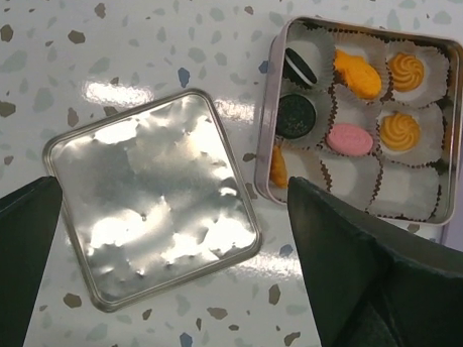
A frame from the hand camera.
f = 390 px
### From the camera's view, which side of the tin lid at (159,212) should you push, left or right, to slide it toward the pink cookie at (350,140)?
Left.

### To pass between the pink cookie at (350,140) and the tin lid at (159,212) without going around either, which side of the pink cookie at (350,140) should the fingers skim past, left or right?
Left.

